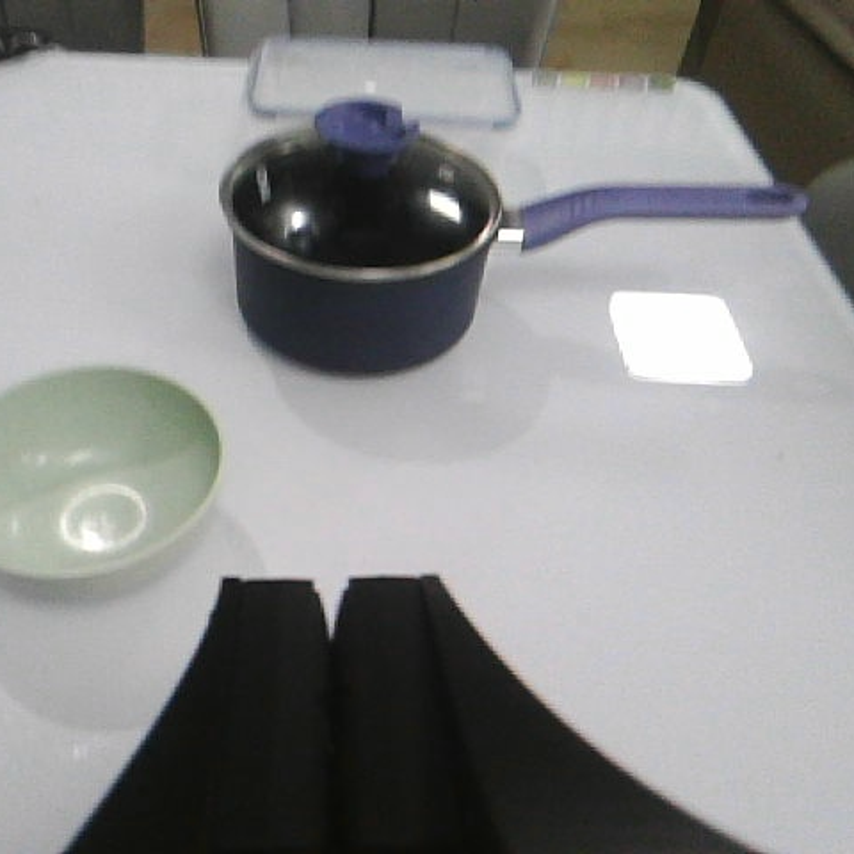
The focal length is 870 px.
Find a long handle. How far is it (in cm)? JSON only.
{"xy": [552, 217], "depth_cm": 53.4}
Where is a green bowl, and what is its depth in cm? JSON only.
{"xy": [84, 470], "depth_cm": 48.9}
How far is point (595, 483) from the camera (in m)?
0.49
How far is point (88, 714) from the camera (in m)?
0.39
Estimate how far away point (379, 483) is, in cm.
48.8
